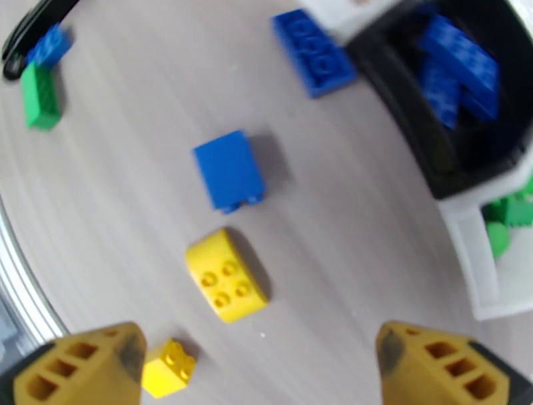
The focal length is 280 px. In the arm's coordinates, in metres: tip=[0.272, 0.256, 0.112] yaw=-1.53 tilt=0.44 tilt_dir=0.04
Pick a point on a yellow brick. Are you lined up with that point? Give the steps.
Yellow brick: at (222, 277)
Going straight down, the gripper lands at: (268, 268)
Offset right in the picture ~ -0.029 m
Offset up in the picture ~ -0.001 m
Picture right, in the arm's axes = (cos(yaw), sin(yaw)) = (cos(-1.53), sin(-1.53)) = (0.041, -0.999)
Picture up, in the arm's axes = (-sin(yaw), cos(yaw)) = (0.999, 0.041)
Move = offset right * picture right + offset up * picture up = -0.029 * (0.041, -0.999) + (-0.001) * (0.999, 0.041) = (-0.002, 0.029) m
New position = tip + move = (0.272, 0.256) + (-0.002, 0.029) = (0.270, 0.285) m
Length of the move = sqrt((-0.002)**2 + 0.029**2) = 0.029 m
Lined up (within 0.02 m)? 0.029 >= 0.02, so no
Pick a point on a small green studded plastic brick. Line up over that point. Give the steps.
Small green studded plastic brick: at (41, 106)
Going straight down, the gripper lands at: (268, 268)
Offset right in the picture ~ -0.187 m
Offset up in the picture ~ 0.130 m
Picture right, in the arm's axes = (cos(yaw), sin(yaw)) = (cos(-1.53), sin(-1.53)) = (0.041, -0.999)
Picture up, in the arm's axes = (-sin(yaw), cos(yaw)) = (0.999, 0.041)
Move = offset right * picture right + offset up * picture up = -0.187 * (0.041, -0.999) + 0.130 * (0.999, 0.041) = (0.122, 0.192) m
New position = tip + move = (0.272, 0.256) + (0.122, 0.192) = (0.394, 0.448) m
Length of the move = sqrt(0.122**2 + 0.192**2) = 0.227 m
Lined up before moving (within 0.02 m)? 0.227 >= 0.02, so no
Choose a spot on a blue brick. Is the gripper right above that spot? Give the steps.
Blue brick: at (324, 68)
Going straight down, the gripper lands at: (268, 268)
Offset right in the picture ~ 0.039 m
Offset up in the picture ~ 0.136 m
Picture right, in the arm's axes = (cos(yaw), sin(yaw)) = (cos(-1.53), sin(-1.53)) = (0.041, -0.999)
Picture up, in the arm's axes = (-sin(yaw), cos(yaw)) = (0.999, 0.041)
Move = offset right * picture right + offset up * picture up = 0.039 * (0.041, -0.999) + 0.136 * (0.999, 0.041) = (0.137, -0.033) m
New position = tip + move = (0.272, 0.256) + (0.137, -0.033) = (0.409, 0.223) m
Length of the move = sqrt(0.137**2 + (-0.033)**2) = 0.141 m
Lined up (within 0.02 m)? 0.141 >= 0.02, so no
